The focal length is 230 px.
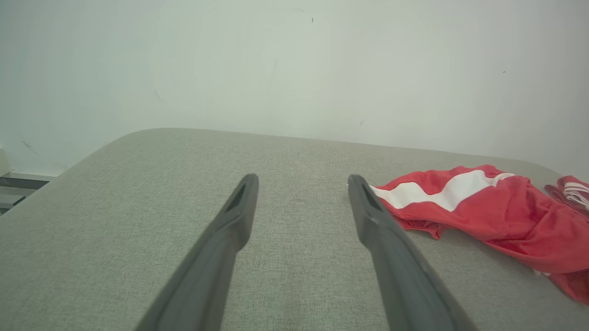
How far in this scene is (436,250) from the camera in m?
0.25

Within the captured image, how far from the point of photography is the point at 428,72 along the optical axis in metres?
0.62

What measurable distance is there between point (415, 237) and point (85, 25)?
2.688 feet

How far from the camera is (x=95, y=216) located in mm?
246

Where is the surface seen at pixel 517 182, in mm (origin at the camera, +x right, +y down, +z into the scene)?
(288, 22, 277)

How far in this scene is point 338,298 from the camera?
0.637ft

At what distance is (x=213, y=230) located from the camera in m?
0.07

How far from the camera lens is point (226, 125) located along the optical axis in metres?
0.66

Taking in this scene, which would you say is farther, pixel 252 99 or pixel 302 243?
pixel 252 99

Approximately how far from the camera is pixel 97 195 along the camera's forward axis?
0.28 meters

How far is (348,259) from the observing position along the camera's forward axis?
22.6 cm

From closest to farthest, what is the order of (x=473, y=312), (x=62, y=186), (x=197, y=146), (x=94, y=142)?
(x=473, y=312), (x=62, y=186), (x=197, y=146), (x=94, y=142)

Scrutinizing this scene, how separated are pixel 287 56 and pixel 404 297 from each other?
0.62 meters

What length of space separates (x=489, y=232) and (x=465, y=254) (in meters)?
0.04

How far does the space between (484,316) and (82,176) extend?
20.12 inches

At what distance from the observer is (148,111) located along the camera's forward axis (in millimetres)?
633

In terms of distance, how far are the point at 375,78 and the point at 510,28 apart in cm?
37.3

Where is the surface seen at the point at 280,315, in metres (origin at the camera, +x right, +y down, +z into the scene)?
(-0.011, 0.124, 0.179)

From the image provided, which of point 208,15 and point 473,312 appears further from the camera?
point 208,15

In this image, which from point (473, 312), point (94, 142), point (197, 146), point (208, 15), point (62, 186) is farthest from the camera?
point (94, 142)

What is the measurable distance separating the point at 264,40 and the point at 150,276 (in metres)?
0.56

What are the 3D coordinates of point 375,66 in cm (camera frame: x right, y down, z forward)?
(21.6, -26.5, 60.7)

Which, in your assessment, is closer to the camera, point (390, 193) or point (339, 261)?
point (339, 261)
